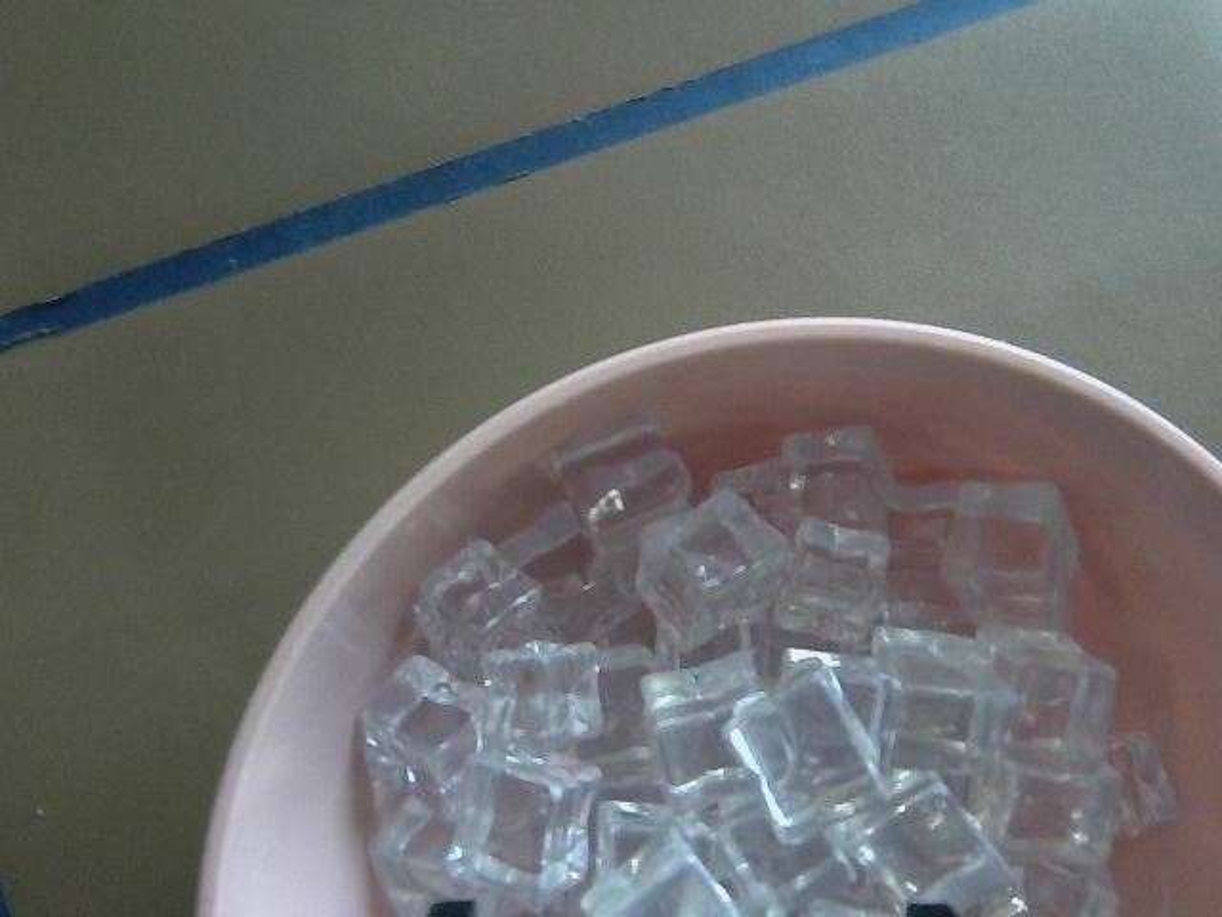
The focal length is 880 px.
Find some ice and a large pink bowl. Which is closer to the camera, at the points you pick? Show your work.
Ice: at (715, 562), depth ~ 18.4 cm
Large pink bowl: at (969, 405), depth ~ 16.3 cm
Depths: 16.3 < 18.4
Closer: large pink bowl
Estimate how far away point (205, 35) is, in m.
0.233
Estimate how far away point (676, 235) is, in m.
0.239
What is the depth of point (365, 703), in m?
0.181
